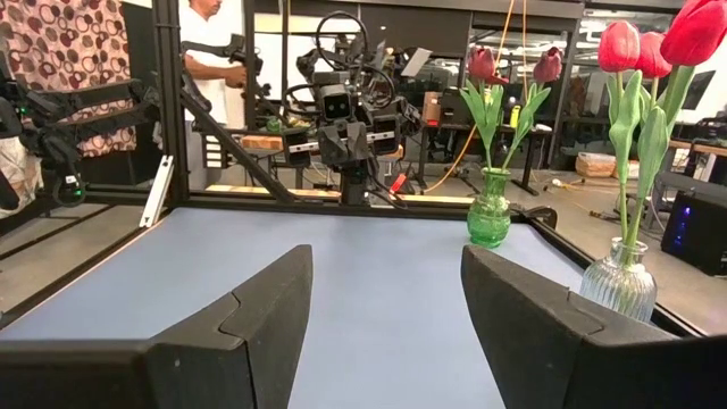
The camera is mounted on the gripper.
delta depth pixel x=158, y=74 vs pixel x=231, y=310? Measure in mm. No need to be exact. 612
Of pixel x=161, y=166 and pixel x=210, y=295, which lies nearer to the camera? pixel x=210, y=295
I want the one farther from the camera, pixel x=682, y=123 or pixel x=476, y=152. pixel x=476, y=152
